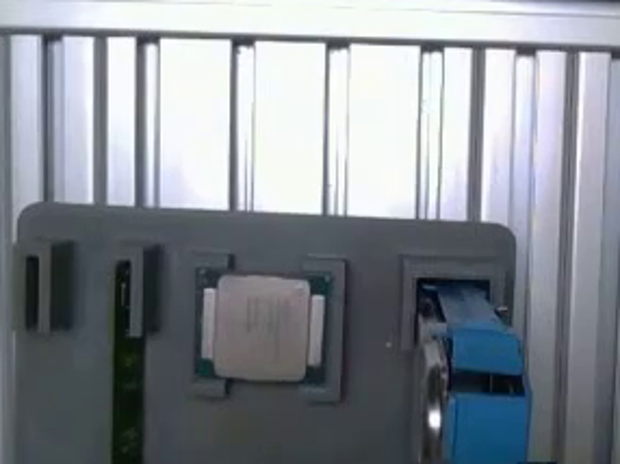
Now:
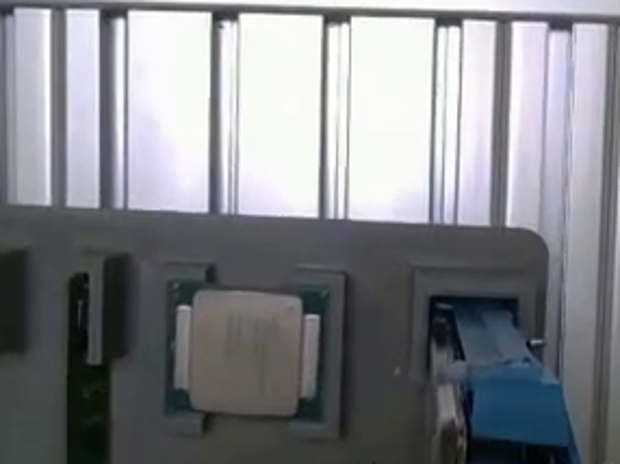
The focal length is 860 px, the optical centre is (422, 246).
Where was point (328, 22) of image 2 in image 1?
[330, 48]
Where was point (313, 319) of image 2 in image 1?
[319, 300]
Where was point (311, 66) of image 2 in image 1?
[315, 85]
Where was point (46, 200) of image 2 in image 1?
[90, 198]
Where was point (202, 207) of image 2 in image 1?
[223, 204]
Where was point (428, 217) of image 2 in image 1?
[414, 213]
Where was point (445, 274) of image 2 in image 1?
[429, 261]
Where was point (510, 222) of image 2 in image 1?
[484, 217]
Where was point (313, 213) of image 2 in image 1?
[317, 209]
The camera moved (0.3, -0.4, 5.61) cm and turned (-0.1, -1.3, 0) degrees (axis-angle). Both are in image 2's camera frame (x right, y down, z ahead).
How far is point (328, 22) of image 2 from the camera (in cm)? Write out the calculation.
In image 1: (330, 48)
Lens distortion: small
With the camera's turn undone = (330, 48) rotated by (0.1, 1.3, 0) degrees = (350, 47)
Disparity in y = 47 − 22 = 25 px
Pixels from centre = 47 − 246 = -199 px
Depth = (focal length × move down − pixels from centre × move ahead) ÷ disparity = (860 × (-0.4) − (-199) × 5.61) ÷ 25 = (-344 − (-1116.39)) ÷ 25 = 772.39 ÷ 25 = 30.9 cm
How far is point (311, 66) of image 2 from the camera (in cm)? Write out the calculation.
In image 1: (315, 85)
Lens distortion: small
With the camera's turn undone = (315, 85) rotated by (0.1, 1.3, 0) degrees = (335, 84)
Disparity in x = 335 − 311 = 24 px
Pixels from centre = 335 − 422 = -87 px
Depth = (focal length × move right − pixels from centre × move ahead) ÷ disparity = (860 × 0.3 − (-87) × 5.61) ÷ 24 = (258 − (-488.07)) ÷ 24 = 746.07 ÷ 24 = 31.1 cm
